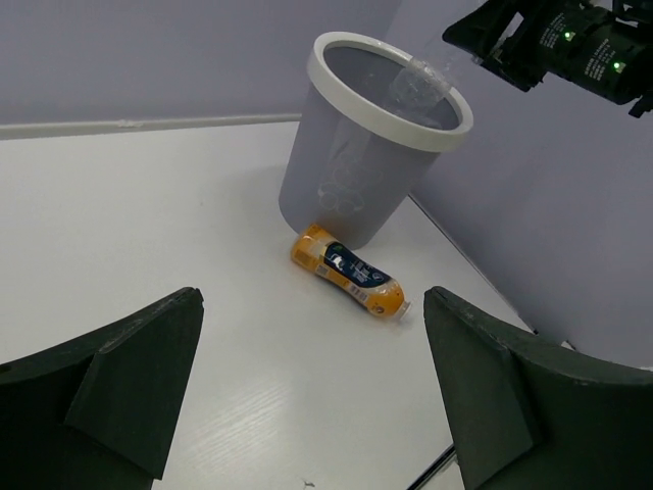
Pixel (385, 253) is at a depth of 0.737 metres.
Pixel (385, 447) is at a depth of 0.503 metres.
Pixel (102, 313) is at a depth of 0.477 metres.
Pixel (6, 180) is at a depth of 0.543 metres.
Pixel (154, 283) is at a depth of 0.528 metres.
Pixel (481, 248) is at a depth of 0.855 metres.
